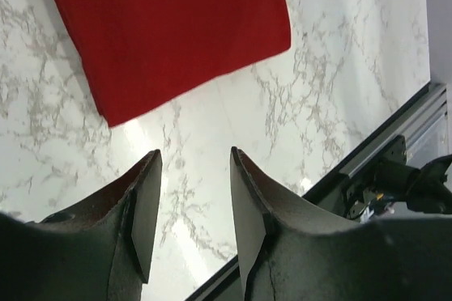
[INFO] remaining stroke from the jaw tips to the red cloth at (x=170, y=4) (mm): 200
